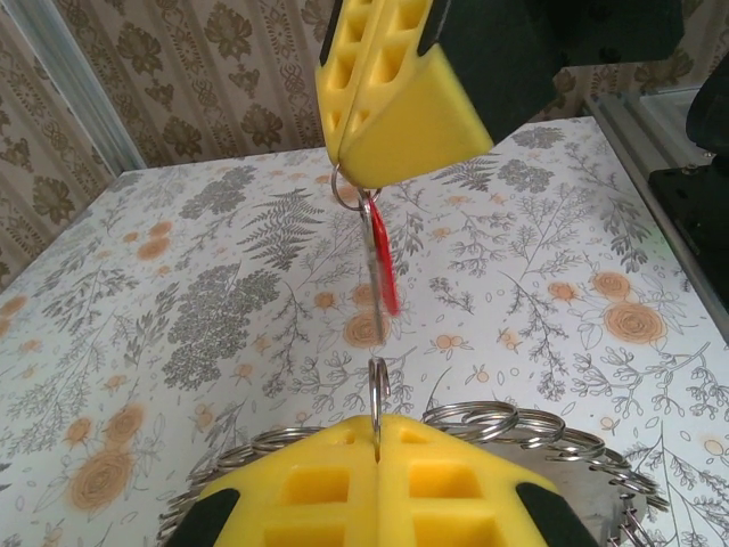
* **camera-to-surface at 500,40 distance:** 11.4 cm
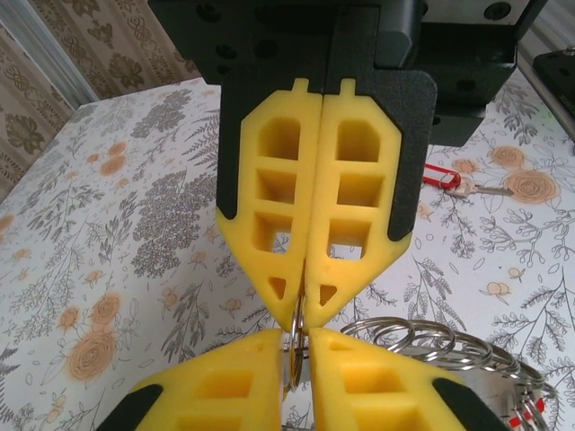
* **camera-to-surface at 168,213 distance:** 39.3 cm
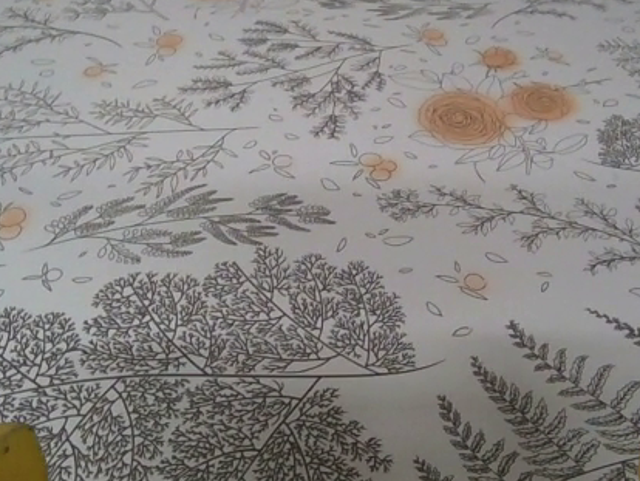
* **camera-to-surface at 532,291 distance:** 21.1 cm
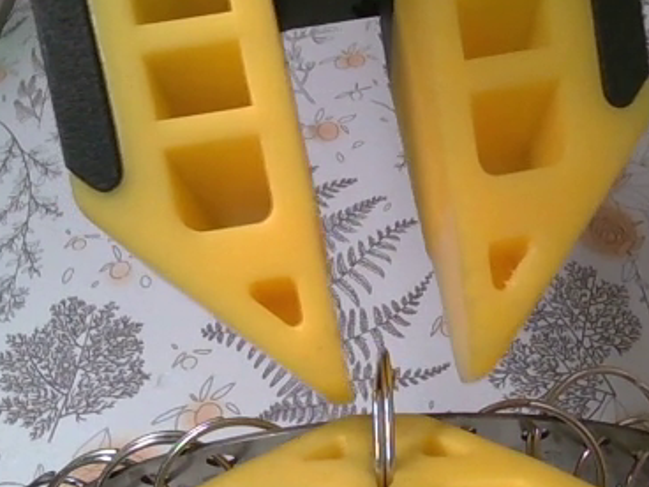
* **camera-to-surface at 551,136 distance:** 8.1 cm
